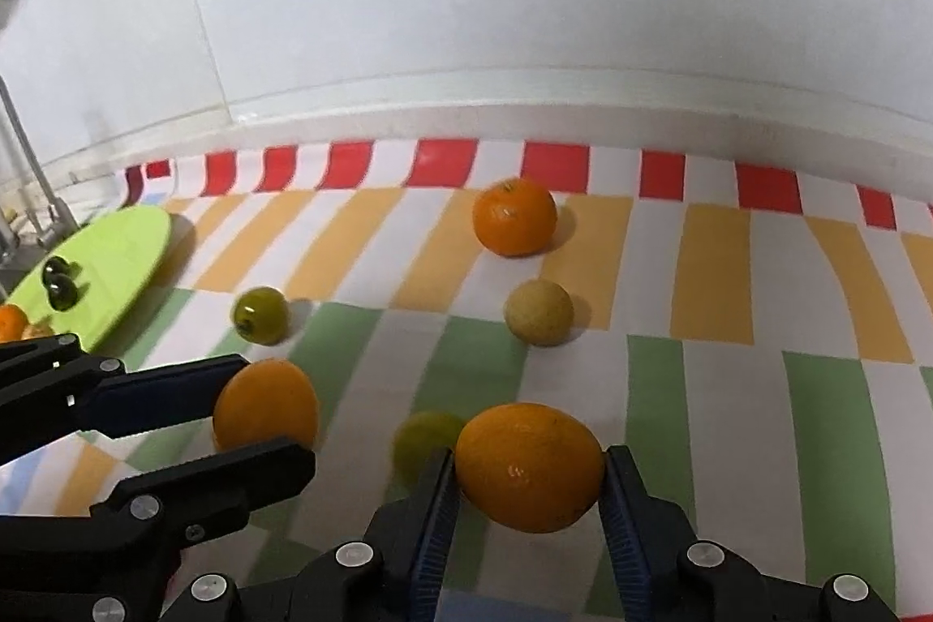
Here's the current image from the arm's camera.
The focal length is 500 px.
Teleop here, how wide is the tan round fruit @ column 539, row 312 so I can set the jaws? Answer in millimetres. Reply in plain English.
Side to side, the width of the tan round fruit @ column 539, row 312 is about 30 millimetres.
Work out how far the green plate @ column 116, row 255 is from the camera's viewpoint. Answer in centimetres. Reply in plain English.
In this image, the depth of the green plate @ column 116, row 255 is roughly 28.9 centimetres.
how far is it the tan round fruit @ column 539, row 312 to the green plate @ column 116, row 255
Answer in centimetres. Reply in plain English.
The real-world distance between the tan round fruit @ column 539, row 312 and the green plate @ column 116, row 255 is approximately 34.3 centimetres.
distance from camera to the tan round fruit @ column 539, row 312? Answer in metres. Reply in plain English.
The z-distance from the camera to the tan round fruit @ column 539, row 312 is 0.196 metres.
